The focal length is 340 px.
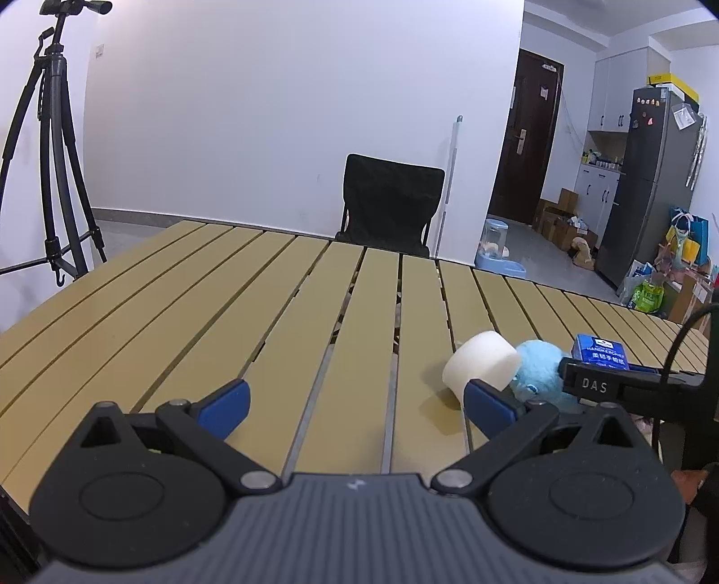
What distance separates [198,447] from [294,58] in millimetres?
1845

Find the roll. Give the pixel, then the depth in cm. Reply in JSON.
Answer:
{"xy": [481, 363], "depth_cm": 22.9}

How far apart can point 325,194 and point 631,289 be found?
2.232m

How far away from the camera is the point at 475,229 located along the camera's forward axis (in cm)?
165.3

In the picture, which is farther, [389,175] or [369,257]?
[389,175]

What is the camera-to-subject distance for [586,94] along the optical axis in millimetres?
2812

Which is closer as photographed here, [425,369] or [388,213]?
[425,369]

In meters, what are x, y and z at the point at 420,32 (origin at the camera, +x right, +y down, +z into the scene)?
(0.303, -1.316, 1.232)

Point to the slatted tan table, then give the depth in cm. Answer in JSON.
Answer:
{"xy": [179, 315], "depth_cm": 30.6}

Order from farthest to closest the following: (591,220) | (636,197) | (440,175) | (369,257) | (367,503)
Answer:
(591,220) → (636,197) → (440,175) → (369,257) → (367,503)

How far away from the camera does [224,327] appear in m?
0.301

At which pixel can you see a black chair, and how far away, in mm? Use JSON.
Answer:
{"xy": [390, 201], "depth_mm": 1187}

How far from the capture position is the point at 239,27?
129.3 cm

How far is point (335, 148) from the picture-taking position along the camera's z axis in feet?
5.144

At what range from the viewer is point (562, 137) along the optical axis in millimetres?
3162

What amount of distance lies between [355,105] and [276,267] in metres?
1.370

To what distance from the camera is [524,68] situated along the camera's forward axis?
288.4 centimetres

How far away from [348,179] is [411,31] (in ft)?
3.042

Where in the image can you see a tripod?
(54,157)

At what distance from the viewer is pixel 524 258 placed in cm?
251.1

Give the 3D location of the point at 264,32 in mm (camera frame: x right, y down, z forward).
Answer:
(-502, -1424, 1305)
